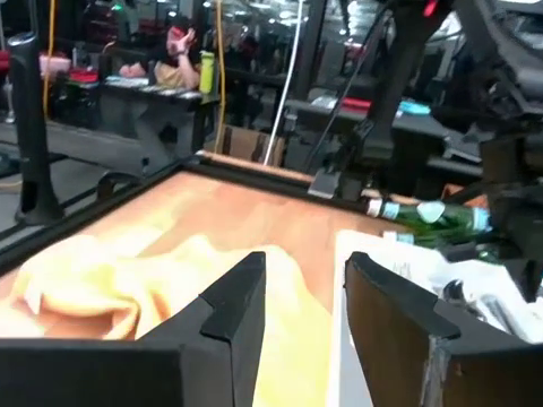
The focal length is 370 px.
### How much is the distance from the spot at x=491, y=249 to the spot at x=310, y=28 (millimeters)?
845 millimeters

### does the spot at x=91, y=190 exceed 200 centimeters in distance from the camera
yes

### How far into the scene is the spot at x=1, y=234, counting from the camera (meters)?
1.943 meters

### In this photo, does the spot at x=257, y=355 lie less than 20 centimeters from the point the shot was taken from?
yes

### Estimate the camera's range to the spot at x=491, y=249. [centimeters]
42.3 centimeters

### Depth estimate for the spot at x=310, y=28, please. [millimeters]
1047 millimeters

